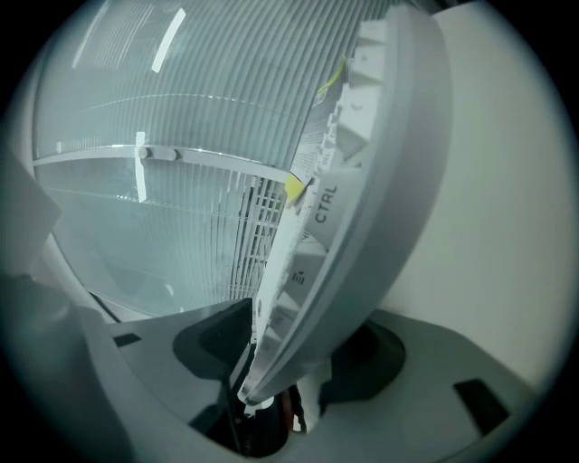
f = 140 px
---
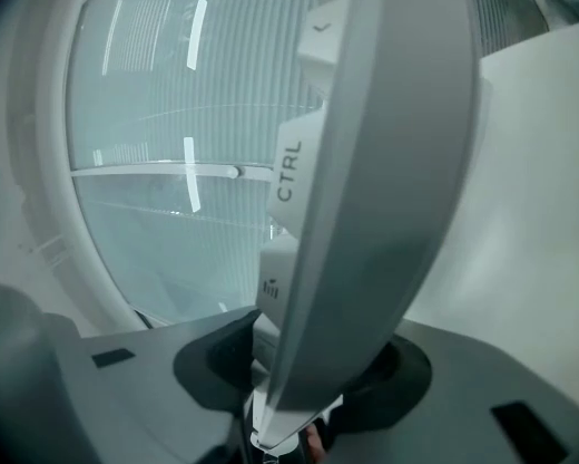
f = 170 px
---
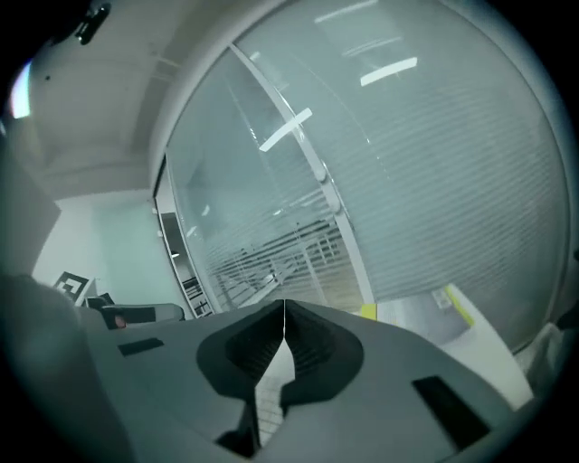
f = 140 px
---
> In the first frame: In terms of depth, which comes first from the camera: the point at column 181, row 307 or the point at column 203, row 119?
The point at column 203, row 119.
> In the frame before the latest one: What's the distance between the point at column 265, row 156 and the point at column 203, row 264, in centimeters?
43.5 cm.
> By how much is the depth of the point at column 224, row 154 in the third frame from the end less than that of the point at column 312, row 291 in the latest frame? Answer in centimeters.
11.2 cm.
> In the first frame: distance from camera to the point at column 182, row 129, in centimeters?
23.8 cm.
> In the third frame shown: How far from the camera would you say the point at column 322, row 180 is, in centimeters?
33.6 cm.
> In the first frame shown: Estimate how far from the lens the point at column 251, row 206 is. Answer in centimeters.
37.6 cm.
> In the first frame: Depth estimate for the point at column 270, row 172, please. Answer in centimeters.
32.7 cm.
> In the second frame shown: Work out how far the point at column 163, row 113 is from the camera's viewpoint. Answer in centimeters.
36.2 cm.
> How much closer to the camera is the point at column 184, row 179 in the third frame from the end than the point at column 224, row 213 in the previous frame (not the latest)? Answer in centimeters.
16.5 cm.
